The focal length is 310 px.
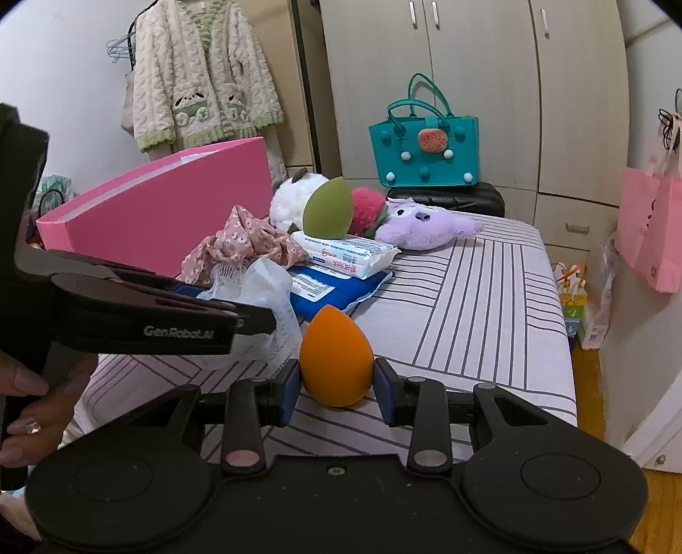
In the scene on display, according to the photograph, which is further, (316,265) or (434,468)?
(316,265)

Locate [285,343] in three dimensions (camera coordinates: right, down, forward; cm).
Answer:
(-3.2, 3.0, 19.9)

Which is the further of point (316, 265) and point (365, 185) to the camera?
point (365, 185)

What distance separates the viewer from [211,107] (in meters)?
0.88

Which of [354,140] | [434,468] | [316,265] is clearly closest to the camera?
[434,468]

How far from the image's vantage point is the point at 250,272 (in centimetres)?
20.3

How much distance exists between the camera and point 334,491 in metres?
0.05

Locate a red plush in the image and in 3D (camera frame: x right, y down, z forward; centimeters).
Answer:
(367, 205), at (2.9, -8.3, 28.1)

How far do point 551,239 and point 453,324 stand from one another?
40.47 inches

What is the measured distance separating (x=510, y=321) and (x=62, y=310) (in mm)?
249

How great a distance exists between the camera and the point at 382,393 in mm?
121

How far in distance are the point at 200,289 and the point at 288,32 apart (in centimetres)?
126.6

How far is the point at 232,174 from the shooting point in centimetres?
35.2

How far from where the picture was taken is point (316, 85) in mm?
953

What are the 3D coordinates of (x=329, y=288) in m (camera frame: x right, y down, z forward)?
(-0.004, -0.005, 0.230)

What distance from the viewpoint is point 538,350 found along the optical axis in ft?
0.58

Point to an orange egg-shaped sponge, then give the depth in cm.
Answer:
[336,362], 13.8 cm

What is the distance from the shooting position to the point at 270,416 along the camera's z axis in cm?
9.9

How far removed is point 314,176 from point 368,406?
8.96 inches
